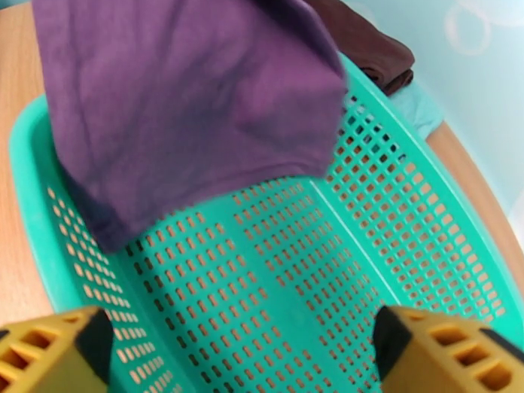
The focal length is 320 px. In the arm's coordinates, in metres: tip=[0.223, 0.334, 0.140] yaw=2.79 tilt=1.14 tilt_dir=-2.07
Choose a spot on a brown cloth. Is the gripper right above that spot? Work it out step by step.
Brown cloth: pixel (383, 58)
Going straight down, the gripper lands at: (191, 351)
Offset right in the picture: about 0.204 m
Offset up in the picture: about 0.325 m
Picture right, in the arm's axes = (cos(yaw), sin(yaw)) = (cos(2.79), sin(2.79)) = (-0.939, 0.344)
Picture up, in the arm's axes = (-sin(yaw), cos(yaw)) = (-0.344, -0.939)
Move = offset right * picture right + offset up * picture up = 0.204 * (-0.939, 0.344) + 0.325 * (-0.344, -0.939) = (-0.303, -0.235) m
New position = tip + move = (0.223, 0.334) + (-0.303, -0.235) = (-0.080, 0.099) m
Length of the move = sqrt((-0.303)^2 + (-0.235)^2) = 0.383 m
Lined up (within 0.02 m)? 0.383 >= 0.02, so no
